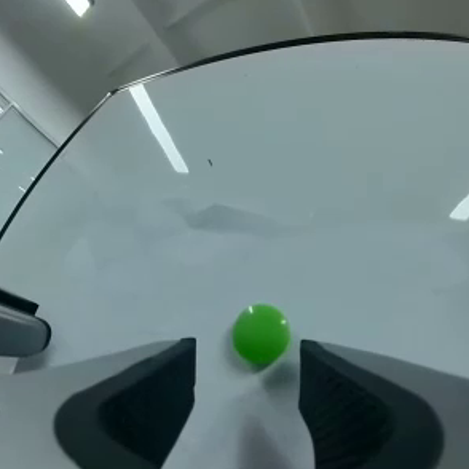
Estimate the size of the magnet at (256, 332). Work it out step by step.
True size ≈ 2.9 cm
Edge pixels: (238, 314), (280, 356)
Apparent size = sqrt((280 - 238)^2 + (356 - 314)^2) = 59 px
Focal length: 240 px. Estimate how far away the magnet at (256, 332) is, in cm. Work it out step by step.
Depth = focal length * true size / apparent size = 240 * 2.9 / 59 = 11.8 cm
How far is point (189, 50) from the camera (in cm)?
247.9
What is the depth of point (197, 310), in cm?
13.6
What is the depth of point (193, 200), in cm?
19.1
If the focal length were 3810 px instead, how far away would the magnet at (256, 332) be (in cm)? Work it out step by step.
Depth = focal length * true size / apparent size = 3810 * 2.9 / 59 = 187.3 cm
